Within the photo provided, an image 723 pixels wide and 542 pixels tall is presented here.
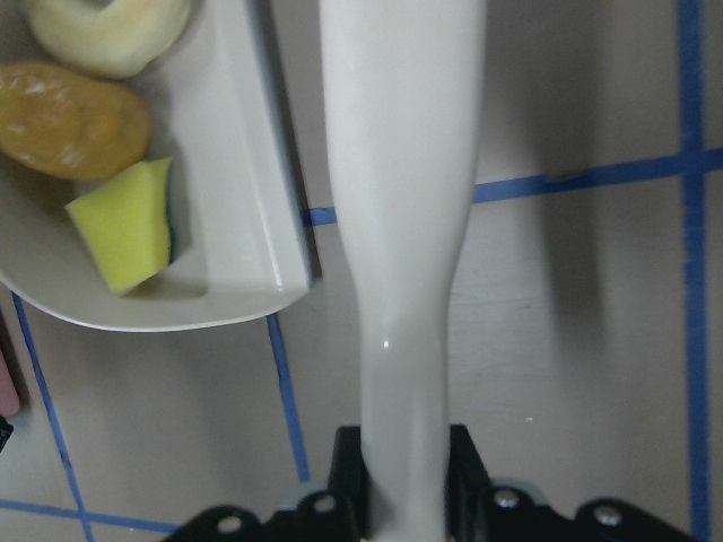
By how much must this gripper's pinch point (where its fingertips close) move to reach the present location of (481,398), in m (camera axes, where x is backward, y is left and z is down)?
(-0.144, -0.055, 0.016)

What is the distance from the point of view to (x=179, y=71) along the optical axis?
31.7 centimetres

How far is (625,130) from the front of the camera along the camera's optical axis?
24.5 centimetres

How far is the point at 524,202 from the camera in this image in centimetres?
26.8

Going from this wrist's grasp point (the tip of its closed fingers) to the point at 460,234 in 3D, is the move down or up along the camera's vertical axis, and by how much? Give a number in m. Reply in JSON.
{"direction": "up", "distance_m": 0.068}

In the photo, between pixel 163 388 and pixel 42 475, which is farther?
pixel 42 475

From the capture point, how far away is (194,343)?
36.9 centimetres

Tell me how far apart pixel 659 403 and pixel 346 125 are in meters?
0.24

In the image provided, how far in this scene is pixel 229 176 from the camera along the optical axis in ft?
1.05

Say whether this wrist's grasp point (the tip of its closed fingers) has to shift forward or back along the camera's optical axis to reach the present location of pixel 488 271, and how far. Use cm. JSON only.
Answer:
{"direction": "forward", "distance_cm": 12.4}

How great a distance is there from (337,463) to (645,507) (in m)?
0.23

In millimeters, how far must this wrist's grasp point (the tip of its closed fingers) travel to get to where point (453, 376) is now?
152

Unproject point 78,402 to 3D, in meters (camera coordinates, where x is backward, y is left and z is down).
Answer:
(-0.426, 0.237, 0.111)

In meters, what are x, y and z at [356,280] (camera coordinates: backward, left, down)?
(-0.136, 0.003, 0.003)

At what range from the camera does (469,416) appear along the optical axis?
1.015ft

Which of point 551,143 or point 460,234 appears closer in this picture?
point 460,234

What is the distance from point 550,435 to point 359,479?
20.2cm

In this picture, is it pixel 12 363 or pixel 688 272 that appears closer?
pixel 688 272

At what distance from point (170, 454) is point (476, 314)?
0.27 m

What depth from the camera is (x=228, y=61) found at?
302mm

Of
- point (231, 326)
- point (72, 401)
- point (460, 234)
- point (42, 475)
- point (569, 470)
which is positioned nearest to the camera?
point (460, 234)

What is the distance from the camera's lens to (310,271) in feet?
1.06

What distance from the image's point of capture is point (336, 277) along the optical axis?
1.042ft

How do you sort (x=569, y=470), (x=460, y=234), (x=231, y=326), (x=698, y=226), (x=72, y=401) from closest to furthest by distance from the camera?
(x=460, y=234) → (x=698, y=226) → (x=569, y=470) → (x=231, y=326) → (x=72, y=401)

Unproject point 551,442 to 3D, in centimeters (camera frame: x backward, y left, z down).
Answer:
(-29.5, -10.4, 9.9)

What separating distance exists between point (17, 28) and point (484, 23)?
0.29 m

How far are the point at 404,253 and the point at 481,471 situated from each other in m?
0.06
